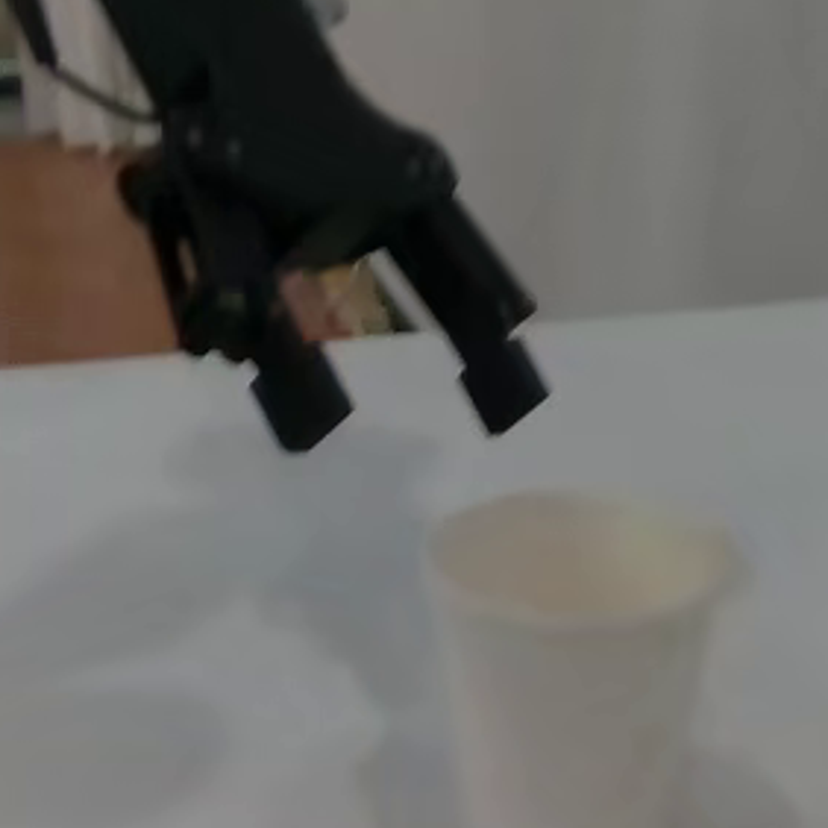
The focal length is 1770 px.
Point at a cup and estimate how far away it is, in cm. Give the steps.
Position in the image: (579, 776)
Edges: (450, 690), (697, 690)
Size in pixels = 697 - 450 = 247 px
Physical size ≈ 5.6 cm
Depth = focal length · physical size / size in pixels = 1770 · 5.6 / 247 = 40.1 cm
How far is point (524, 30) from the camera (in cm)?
164.3
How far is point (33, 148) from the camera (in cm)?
341.8
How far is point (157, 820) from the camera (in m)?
0.433
